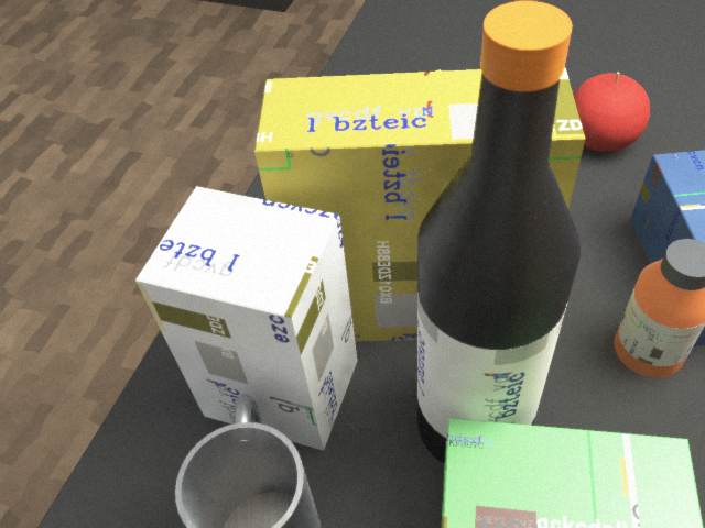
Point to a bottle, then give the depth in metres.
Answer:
(498, 240), 0.296 metres

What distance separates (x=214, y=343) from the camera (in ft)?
1.312

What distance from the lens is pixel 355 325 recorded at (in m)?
0.507

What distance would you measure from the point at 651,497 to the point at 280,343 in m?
0.207

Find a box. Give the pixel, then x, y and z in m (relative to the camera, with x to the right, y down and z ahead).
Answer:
(257, 309), at (-0.048, 0.023, 0.355)

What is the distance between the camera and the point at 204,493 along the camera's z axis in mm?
398

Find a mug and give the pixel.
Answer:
(245, 477)

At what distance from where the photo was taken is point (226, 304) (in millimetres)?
360

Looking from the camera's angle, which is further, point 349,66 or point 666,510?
point 349,66

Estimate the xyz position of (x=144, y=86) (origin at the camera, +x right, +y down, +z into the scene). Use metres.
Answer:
(-0.587, -0.503, 1.989)

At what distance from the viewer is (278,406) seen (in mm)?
438

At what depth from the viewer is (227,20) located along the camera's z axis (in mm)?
2175

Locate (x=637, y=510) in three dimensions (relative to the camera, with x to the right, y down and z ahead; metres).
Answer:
(0.145, 0.125, 0.357)

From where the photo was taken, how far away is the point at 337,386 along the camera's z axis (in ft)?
1.545

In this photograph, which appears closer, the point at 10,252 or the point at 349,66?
the point at 349,66

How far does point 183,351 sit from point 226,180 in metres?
1.340

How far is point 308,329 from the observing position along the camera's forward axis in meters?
0.382

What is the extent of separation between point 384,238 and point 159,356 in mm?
209

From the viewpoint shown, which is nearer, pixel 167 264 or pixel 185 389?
pixel 167 264

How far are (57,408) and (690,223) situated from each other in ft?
4.002
